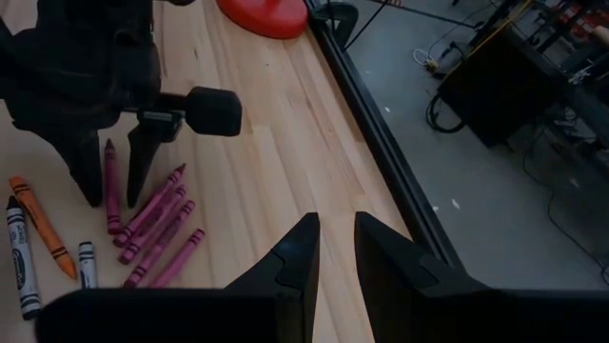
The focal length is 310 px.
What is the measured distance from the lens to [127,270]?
0.230 m

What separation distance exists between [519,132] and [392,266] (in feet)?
9.633

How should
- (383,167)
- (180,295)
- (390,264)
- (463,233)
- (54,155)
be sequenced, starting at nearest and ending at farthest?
(180,295) < (390,264) < (54,155) < (383,167) < (463,233)

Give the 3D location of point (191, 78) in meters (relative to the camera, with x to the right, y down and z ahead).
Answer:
(-0.137, -0.111, 0.362)

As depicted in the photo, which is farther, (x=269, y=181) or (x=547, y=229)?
(x=547, y=229)

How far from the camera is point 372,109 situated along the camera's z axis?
0.442 m

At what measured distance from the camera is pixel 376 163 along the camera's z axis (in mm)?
403

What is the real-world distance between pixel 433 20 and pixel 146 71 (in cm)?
363.1

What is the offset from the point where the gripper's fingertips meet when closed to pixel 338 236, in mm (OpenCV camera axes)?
(21, 47, 209)

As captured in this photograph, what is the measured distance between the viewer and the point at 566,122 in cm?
216.9

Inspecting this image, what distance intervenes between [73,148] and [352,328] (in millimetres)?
262

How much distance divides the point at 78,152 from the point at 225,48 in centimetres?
25.8

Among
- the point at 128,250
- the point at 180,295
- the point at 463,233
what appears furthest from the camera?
the point at 463,233

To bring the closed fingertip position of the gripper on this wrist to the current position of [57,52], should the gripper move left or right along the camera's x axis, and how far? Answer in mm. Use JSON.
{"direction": "left", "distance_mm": 141}

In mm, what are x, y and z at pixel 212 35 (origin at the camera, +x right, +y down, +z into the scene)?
(-131, -188, 420)

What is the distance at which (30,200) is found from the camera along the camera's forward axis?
226 millimetres

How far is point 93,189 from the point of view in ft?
0.776

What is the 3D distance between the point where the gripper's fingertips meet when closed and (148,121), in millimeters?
179

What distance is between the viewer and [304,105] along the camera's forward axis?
41.2 cm

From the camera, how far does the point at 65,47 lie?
16.3 cm

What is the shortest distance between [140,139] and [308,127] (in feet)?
0.692

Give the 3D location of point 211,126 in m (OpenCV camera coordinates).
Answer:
(-0.069, -0.034, 0.221)

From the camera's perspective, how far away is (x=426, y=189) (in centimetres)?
167.8

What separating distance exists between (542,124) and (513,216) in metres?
0.907

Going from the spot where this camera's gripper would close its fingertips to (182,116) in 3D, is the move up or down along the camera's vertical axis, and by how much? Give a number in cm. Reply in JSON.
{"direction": "up", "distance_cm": 6.1}

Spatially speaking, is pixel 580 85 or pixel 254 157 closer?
pixel 254 157

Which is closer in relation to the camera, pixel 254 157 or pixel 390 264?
pixel 390 264
